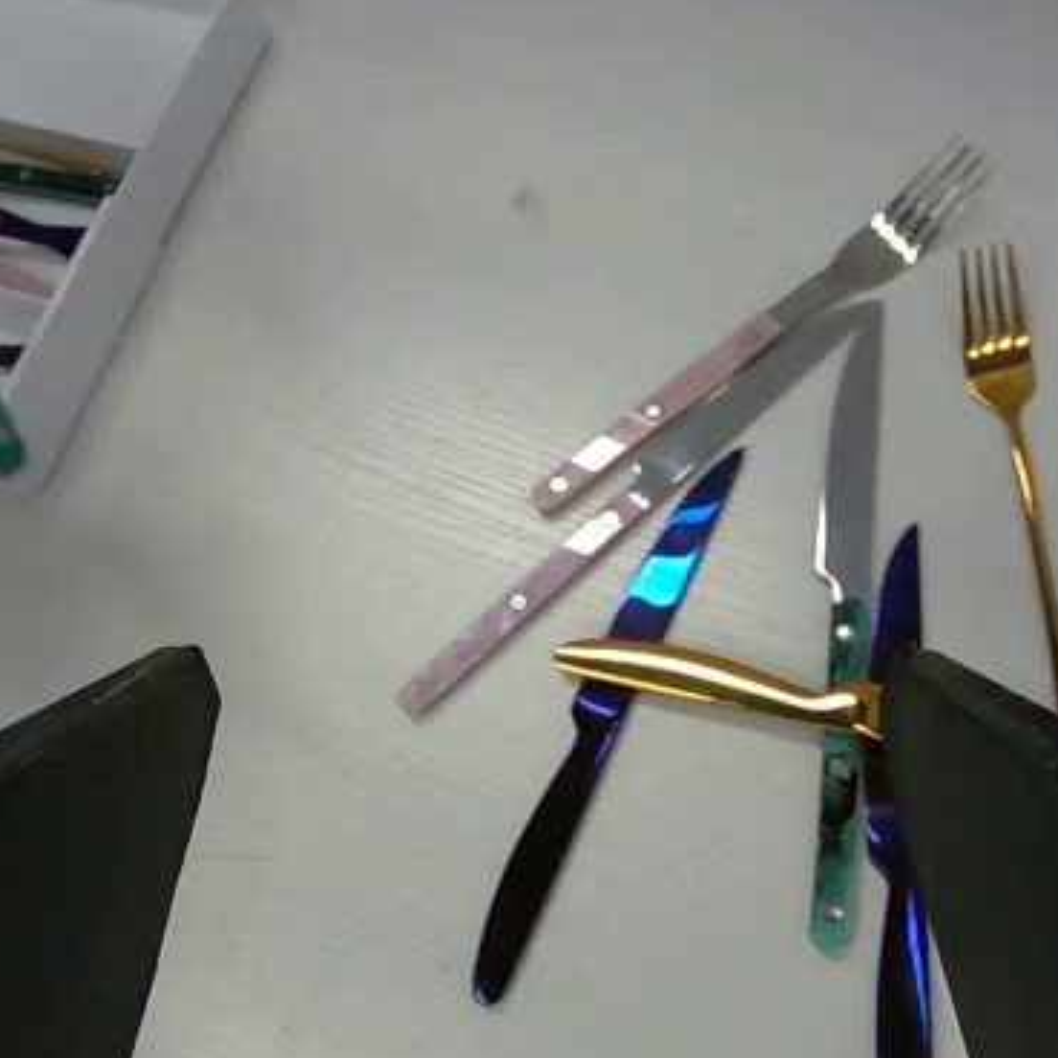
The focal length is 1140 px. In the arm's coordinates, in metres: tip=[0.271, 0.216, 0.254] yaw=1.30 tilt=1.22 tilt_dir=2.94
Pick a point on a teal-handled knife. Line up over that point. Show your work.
Teal-handled knife: at (846, 513)
Where the gripper would land: (694, 833)
Error right in the picture ≈ 0.059 m
Error up in the picture ≈ 0.111 m
Picture right, in the arm's axes = (cos(yaw), sin(yaw)) = (cos(1.30), sin(1.30)) = (0.267, 0.964)
Picture up, in the arm's axes = (-sin(yaw), cos(yaw)) = (-0.964, 0.267)
Move = error right × picture right + error up × picture up = 0.059 × (0.267, 0.964) + 0.111 × (-0.964, 0.267) = (-0.091, 0.087) m
New position = tip + move = (0.271, 0.216) + (-0.091, 0.087) = (0.180, 0.303) m
Distance to move = √((-0.091)² + 0.087²) = 0.126 m
Lined up before the move (within 0.02 m)? 0.126 ≥ 0.02, so no
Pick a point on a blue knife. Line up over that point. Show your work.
Blue knife: at (668, 570)
Where the gripper would land: (694, 833)
Error right in the picture ≈ -0.005 m
Error up in the picture ≈ 0.093 m
Picture right, in the arm's axes = (cos(yaw), sin(yaw)) = (cos(1.30), sin(1.30)) = (0.267, 0.964)
Picture up, in the arm's axes = (-sin(yaw), cos(yaw)) = (-0.964, 0.267)
Move = error right × picture right + error up × picture up = -0.005 × (0.267, 0.964) + 0.093 × (-0.964, 0.267) = (-0.091, 0.020) m
New position = tip + move = (0.271, 0.216) + (-0.091, 0.020) = (0.180, 0.236) m
Distance to move = √((-0.091)² + 0.020²) = 0.093 m
Lined up before the move (within 0.02 m)? 0.093 ≥ 0.02, so no
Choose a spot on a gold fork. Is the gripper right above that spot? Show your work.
Gold fork: at (999, 346)
Where the gripper would land: (694, 833)
Error right in the picture ≈ 0.120 m
Error up in the picture ≈ 0.171 m
Picture right, in the arm's axes = (cos(yaw), sin(yaw)) = (cos(1.30), sin(1.30)) = (0.267, 0.964)
Picture up, in the arm's axes = (-sin(yaw), cos(yaw)) = (-0.964, 0.267)
Move = error right × picture right + error up × picture up = 0.120 × (0.267, 0.964) + 0.171 × (-0.964, 0.267) = (-0.133, 0.161) m
New position = tip + move = (0.271, 0.216) + (-0.133, 0.161) = (0.138, 0.377) m
Distance to move = √((-0.133)² + 0.161²) = 0.209 m
Lined up (within 0.02 m)? 0.209 ≥ 0.02, so no
